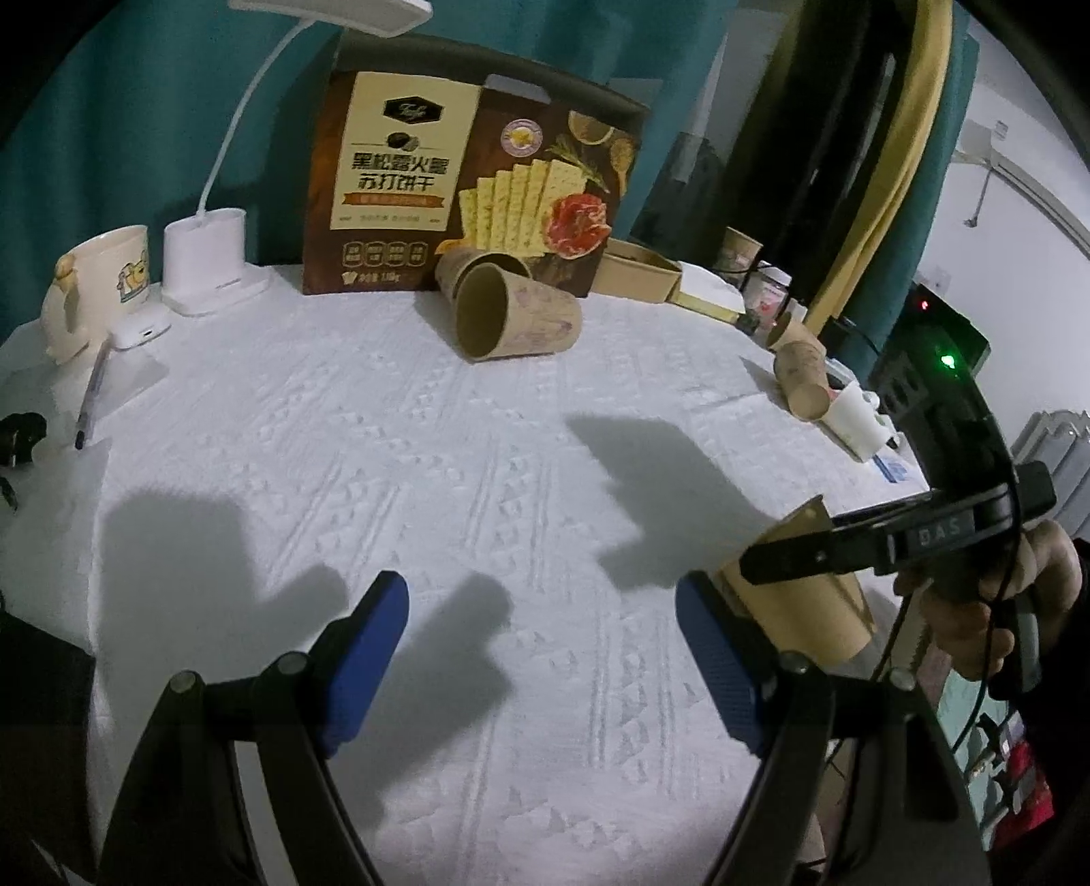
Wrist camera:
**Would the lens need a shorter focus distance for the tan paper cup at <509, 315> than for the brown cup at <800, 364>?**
yes

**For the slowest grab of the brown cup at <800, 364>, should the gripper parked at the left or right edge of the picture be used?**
left

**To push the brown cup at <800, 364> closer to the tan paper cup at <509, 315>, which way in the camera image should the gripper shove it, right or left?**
left

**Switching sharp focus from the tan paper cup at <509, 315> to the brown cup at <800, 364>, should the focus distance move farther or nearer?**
farther

